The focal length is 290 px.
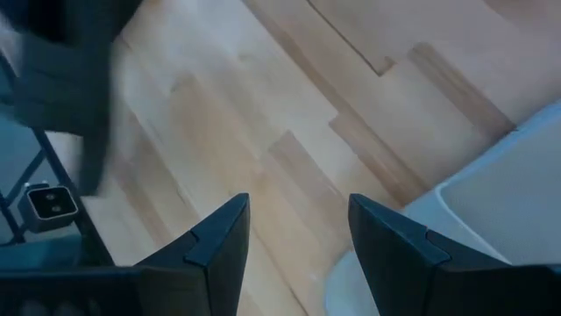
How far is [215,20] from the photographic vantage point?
298 millimetres

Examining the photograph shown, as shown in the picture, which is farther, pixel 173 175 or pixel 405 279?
pixel 173 175

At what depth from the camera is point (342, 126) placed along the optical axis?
25.2 cm

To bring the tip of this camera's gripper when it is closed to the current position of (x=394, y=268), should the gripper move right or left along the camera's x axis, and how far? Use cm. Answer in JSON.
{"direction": "right", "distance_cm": 1.9}

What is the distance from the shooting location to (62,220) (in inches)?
13.33

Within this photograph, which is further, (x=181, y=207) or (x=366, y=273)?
(x=181, y=207)

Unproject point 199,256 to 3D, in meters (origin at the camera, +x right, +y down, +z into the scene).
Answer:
(-0.018, 0.022, 0.063)

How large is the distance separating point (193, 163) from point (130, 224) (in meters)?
0.12

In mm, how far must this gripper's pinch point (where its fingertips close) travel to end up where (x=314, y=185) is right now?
154

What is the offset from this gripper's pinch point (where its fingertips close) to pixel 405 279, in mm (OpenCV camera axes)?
(20, 11, -41)

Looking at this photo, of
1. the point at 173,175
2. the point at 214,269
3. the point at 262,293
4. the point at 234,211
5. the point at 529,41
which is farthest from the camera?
the point at 173,175

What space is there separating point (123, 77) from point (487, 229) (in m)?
0.40

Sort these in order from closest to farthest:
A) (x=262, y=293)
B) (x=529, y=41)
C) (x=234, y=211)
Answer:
1. (x=234, y=211)
2. (x=529, y=41)
3. (x=262, y=293)

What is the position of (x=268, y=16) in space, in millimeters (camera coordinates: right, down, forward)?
(-11, -137, 277)

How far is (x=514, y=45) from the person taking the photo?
0.677ft

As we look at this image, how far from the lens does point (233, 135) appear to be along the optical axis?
0.29m

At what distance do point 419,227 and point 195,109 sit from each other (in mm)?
273

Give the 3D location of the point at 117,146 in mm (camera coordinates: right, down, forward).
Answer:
(-198, -14, 348)

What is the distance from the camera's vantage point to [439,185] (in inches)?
8.82

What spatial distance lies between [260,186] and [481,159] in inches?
7.30

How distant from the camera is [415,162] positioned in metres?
0.23

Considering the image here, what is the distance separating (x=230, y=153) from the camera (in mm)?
292

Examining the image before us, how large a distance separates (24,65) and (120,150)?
176mm

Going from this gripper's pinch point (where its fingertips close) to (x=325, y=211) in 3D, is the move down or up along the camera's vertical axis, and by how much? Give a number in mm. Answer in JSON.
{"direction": "down", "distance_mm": 30}

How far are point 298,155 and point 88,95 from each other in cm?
17.2

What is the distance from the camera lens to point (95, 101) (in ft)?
0.67

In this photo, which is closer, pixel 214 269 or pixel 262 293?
pixel 214 269
